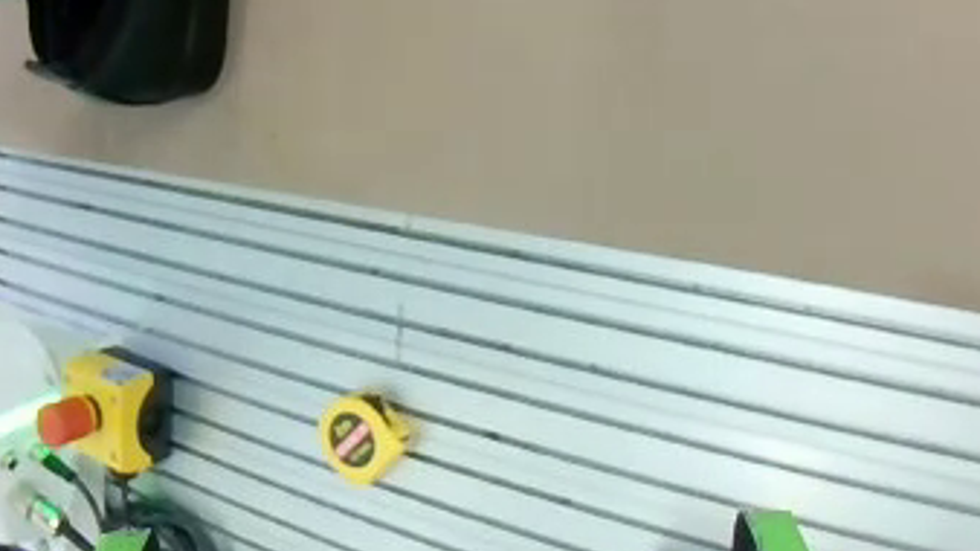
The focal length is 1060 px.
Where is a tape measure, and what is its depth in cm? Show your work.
Position in the image: (363, 433)
Endpoints: (331, 405), (392, 466)
Size in the image = sqrt((392 - 331)^2 + (466 - 405)^2) = 86 px
Real size: about 5.9 cm
Depth = focal length * real size / size in the image = 1060 * 5.9 / 86 = 72.7 cm
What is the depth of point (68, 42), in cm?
52.1
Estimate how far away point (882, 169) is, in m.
0.388
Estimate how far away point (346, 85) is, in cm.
52.2
